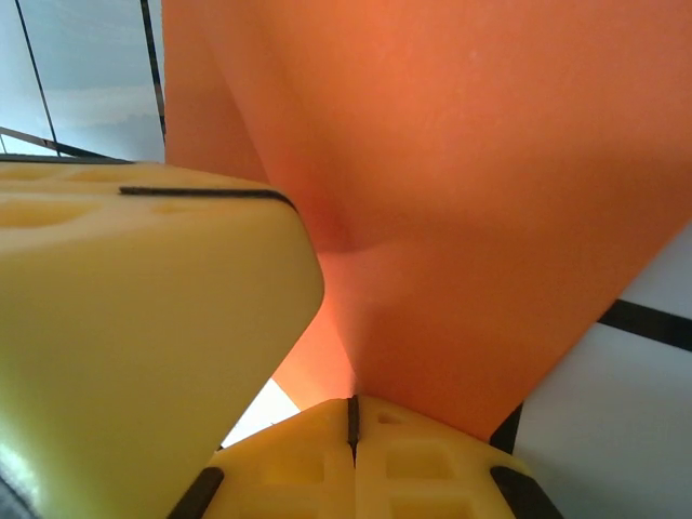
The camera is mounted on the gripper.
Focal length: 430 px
- How far does the spot at x=345, y=75 lie from the point of view of this shot (centimeters)?
= 7
- Order the spot at x=56, y=230 and the spot at x=501, y=296 by distance to the camera: which is closest?
= spot at x=56, y=230
- The spot at x=345, y=75 from the spot at x=156, y=98, distance (centimeters)?
= 7
- The spot at x=234, y=49 is how far from the camera (centimeters)?
= 8
- What depth does the camera see the spot at x=368, y=52 at (centimeters)?
= 6
